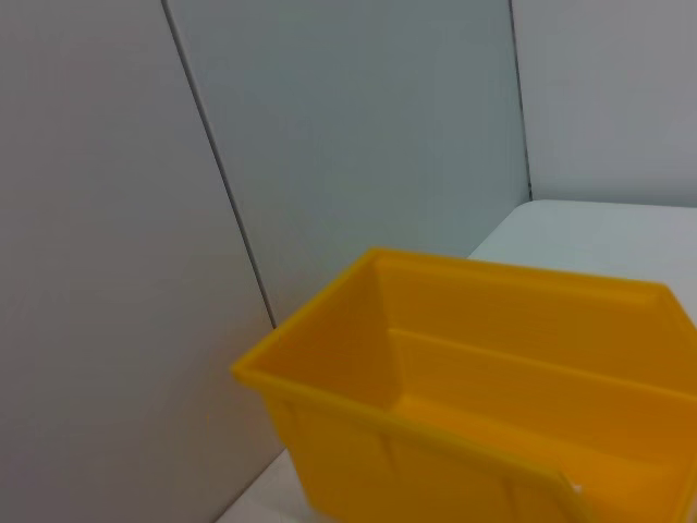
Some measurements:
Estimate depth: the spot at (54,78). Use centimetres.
Approx. 31.9 centimetres.
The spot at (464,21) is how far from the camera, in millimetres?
Approx. 612 millimetres.
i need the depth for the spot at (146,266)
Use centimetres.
Approx. 36.9 centimetres.
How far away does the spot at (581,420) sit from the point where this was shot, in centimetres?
Approx. 40.1 centimetres.
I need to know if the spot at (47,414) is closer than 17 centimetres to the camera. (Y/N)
N.
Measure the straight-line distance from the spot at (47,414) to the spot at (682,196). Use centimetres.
Approx. 61.1 centimetres.
